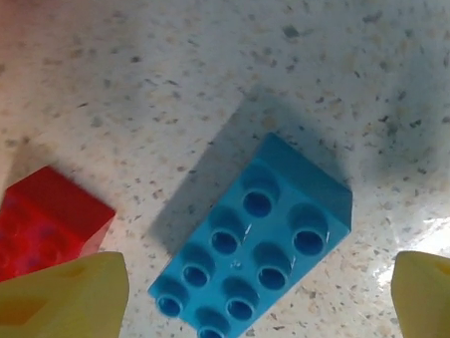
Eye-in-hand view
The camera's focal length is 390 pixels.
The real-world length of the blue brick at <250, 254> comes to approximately 2.5 inches.
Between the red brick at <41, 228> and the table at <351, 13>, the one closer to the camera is the table.
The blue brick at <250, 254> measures 1.2 inches across.
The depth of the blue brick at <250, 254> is 4.3 inches.
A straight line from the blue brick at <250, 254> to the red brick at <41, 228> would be 2.8 inches long.
